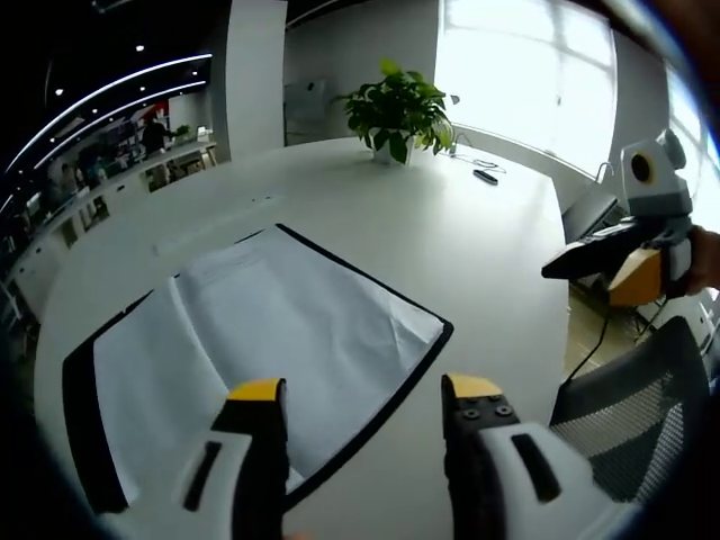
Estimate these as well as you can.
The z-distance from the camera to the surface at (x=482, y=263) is 0.324 metres.
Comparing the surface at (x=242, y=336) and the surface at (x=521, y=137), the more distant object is the surface at (x=521, y=137).
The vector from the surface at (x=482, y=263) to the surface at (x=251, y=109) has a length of 2.869 metres.
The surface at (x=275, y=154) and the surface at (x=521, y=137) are 2.017 metres apart.
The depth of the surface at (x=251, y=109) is 2.015 metres.
